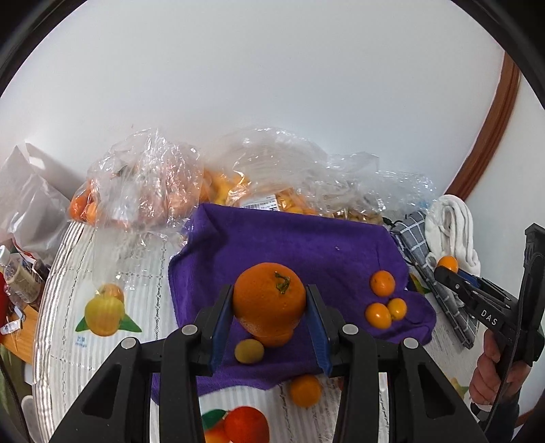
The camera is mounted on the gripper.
What's the distance to the surface at (386, 300) from the camera position? [mm]
279 millimetres.

For my depth test, please say which of the surface at (304, 179) and the surface at (198, 155) is the farther object.
The surface at (304, 179).

How much more remote from the camera is the surface at (232, 127) than the surface at (266, 303)? [mm]
208 millimetres.

Between the surface at (198, 155) and the surface at (266, 303), what's the distance? [mm]
263 millimetres.

For this image, determine the depth of the surface at (345, 242). [mm]
342 millimetres.

